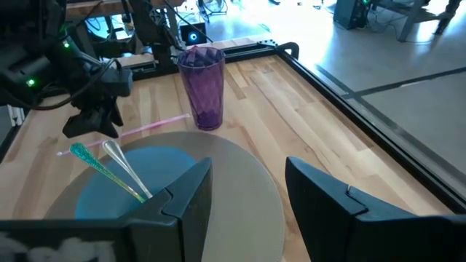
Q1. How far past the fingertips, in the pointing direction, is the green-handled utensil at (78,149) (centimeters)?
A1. The green-handled utensil at (78,149): 22 centimeters.

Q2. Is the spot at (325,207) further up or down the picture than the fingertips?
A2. The spot at (325,207) is further down in the picture.

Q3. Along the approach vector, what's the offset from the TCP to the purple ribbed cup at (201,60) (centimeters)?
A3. Roughly 39 centimeters.

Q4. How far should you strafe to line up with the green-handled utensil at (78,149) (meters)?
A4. Approximately 0.24 meters to the left.

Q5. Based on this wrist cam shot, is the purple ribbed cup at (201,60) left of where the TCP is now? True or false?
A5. true

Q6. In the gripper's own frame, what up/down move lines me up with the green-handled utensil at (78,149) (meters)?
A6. Shift 0.10 meters down.

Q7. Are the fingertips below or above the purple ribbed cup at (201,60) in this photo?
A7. The fingertips appear below the purple ribbed cup at (201,60) in the photo.

